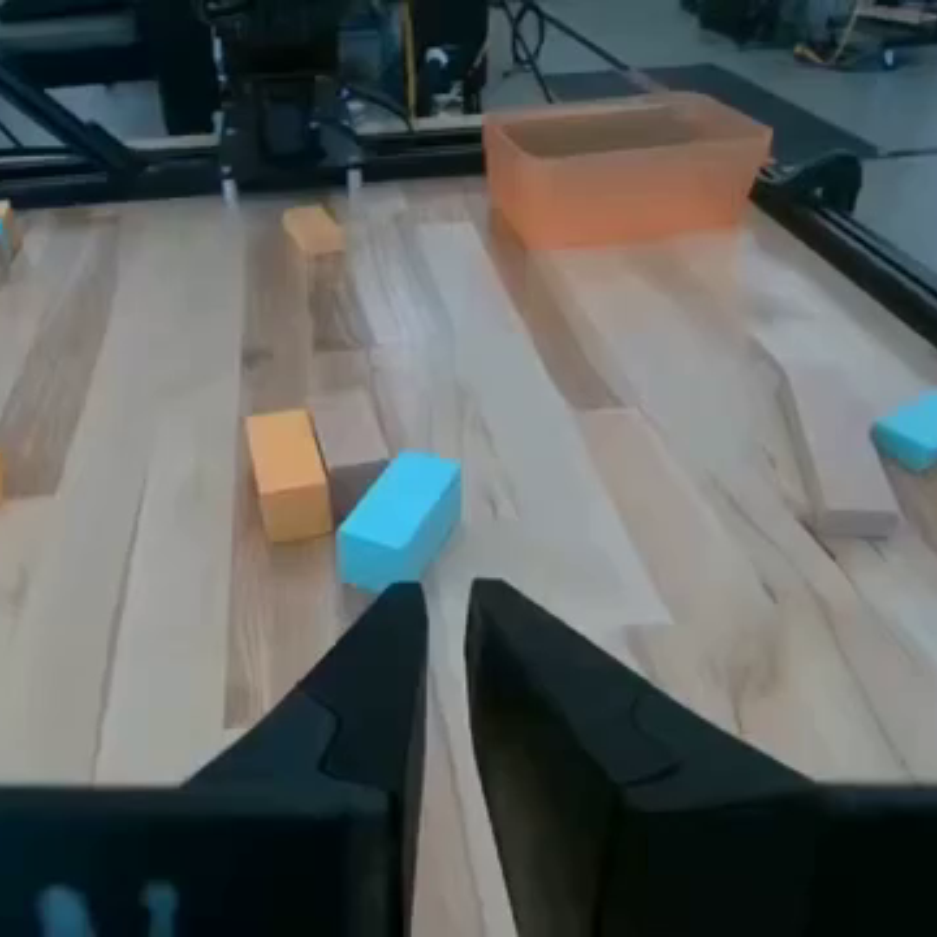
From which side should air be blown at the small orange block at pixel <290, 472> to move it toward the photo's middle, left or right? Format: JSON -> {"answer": "left"}
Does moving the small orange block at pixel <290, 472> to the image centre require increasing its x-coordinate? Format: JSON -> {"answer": "yes"}
